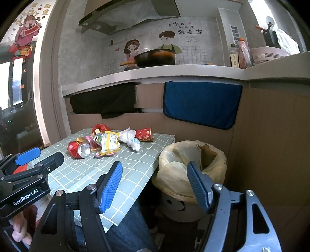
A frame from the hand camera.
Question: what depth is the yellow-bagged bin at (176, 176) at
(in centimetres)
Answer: The camera sees the yellow-bagged bin at (176, 176) at a depth of 30.0 cm.

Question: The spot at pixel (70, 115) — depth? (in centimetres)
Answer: From the lens, the spot at pixel (70, 115) is about 89.1 cm away.

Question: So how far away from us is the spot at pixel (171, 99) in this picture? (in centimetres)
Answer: Looking through the camera, the spot at pixel (171, 99) is about 55.1 cm away.

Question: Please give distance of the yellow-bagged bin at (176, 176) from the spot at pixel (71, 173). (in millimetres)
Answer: In the real scene, the yellow-bagged bin at (176, 176) and the spot at pixel (71, 173) are separated by 337 mm, point to point.

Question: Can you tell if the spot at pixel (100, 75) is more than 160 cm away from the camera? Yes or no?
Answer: No

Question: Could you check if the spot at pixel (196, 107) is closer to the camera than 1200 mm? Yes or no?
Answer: Yes

